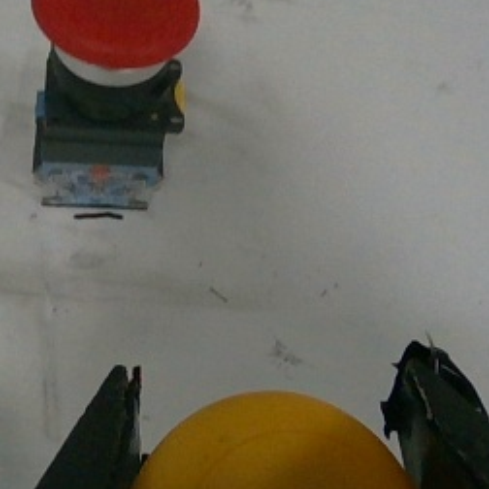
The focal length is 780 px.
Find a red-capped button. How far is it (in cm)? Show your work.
Position in the image: (117, 6)
Opposite edges: (32, 3), (198, 3)
Size in the image = 198 - 32 = 166 px
Actual size: about 3.7 cm
Distance from the camera = focal length * actual size / size in the image = 780 * 3.7 / 166 = 17.4 cm
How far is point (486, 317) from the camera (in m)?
0.23
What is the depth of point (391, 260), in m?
0.24
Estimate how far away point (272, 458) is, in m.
0.08
